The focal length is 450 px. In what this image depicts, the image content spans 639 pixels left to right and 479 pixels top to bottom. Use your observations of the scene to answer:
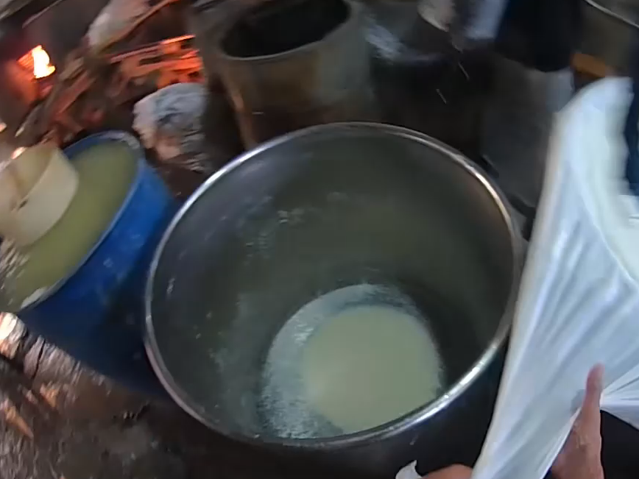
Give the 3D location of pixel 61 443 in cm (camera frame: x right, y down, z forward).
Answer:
(-118.2, 82.5, 162.4)

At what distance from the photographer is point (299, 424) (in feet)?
4.649

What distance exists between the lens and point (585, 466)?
41.1 centimetres

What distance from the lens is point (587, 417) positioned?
44.0 cm

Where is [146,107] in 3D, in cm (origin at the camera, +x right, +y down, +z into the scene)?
(-84.6, -66.9, 204.0)

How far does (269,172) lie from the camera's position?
1.239 metres

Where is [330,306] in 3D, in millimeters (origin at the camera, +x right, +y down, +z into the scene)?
(42, 247, 1662)

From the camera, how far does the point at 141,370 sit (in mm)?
1291

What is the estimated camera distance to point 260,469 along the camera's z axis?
1300 mm

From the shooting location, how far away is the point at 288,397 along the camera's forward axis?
60.00 inches

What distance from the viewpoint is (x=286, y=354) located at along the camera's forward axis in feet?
5.199

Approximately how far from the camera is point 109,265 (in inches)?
37.95
